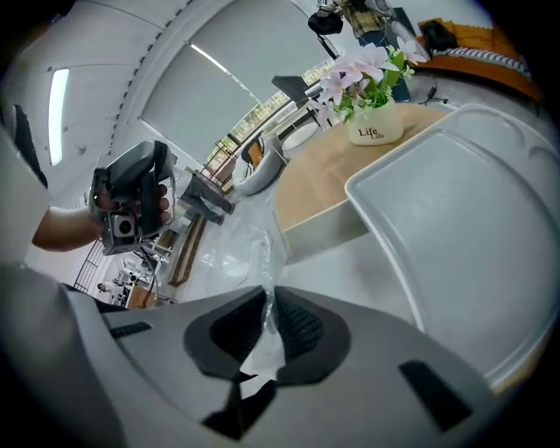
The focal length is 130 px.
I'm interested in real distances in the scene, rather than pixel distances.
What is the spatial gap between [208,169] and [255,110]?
1.639m

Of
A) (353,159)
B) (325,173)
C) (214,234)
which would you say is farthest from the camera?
(214,234)

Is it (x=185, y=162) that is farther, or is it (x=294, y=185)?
(x=185, y=162)

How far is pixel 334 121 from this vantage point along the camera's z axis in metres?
1.454

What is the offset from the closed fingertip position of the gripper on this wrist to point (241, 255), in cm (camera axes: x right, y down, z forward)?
(-33.5, 28.2, 120.5)

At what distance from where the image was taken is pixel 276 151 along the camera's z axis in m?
1.459

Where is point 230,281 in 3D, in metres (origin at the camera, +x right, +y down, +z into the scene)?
(-0.434, 0.576, 1.214)

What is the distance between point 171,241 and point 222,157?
3.167 m

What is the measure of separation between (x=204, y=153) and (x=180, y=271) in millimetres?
2500

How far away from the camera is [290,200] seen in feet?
1.139

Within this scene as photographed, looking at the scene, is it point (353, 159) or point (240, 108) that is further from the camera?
point (240, 108)

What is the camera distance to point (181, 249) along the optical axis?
7.908 ft

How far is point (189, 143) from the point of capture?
229.1 cm

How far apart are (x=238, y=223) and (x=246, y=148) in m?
1.241

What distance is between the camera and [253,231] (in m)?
1.386

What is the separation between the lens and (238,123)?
222.6 cm

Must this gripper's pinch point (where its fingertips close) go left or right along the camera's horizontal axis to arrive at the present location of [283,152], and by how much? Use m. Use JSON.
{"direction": "right", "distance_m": 0.117}

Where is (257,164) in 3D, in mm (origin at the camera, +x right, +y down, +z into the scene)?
(-232, -810, 1737)

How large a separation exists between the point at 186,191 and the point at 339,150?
1928mm

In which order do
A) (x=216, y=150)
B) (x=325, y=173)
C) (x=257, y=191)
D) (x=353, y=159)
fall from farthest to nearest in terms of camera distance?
(x=216, y=150), (x=257, y=191), (x=325, y=173), (x=353, y=159)

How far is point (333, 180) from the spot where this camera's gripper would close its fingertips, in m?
0.256

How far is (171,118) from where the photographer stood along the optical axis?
1805 millimetres

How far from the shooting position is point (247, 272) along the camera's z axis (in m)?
1.124

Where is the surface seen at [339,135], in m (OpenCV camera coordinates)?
(0.190, -0.260, 0.324)

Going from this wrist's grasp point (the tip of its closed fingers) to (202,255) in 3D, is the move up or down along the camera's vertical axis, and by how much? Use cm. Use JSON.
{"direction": "down", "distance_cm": 48.9}

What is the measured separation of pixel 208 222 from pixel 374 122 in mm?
3074

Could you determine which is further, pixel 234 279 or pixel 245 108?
pixel 245 108
